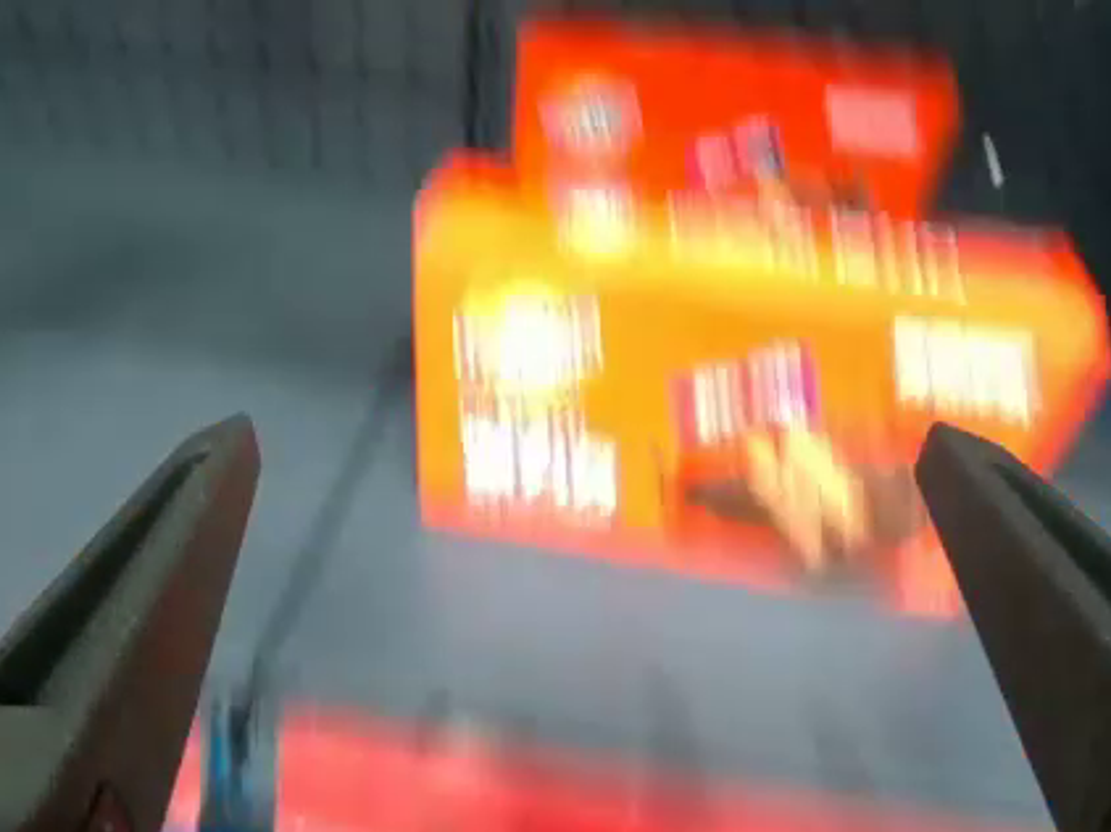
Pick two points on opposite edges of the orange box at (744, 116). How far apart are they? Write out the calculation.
True size ≈ 18.9 cm
Edges: (517, 99), (955, 133)
Apparent size = √((955 − 517)² + (133 − 99)²) = 439 px
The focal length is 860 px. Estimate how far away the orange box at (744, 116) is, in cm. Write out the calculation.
Distance from the camera = focal length × true size / apparent size = 860 × 18.9 / 439 = 37.0 cm
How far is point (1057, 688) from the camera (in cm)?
9.0
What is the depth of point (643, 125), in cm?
37.1
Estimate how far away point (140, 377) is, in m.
0.338
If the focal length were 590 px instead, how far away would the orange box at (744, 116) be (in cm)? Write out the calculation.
Distance from the camera = focal length × true size / apparent size = 590 × 18.9 / 439 = 25.4 cm
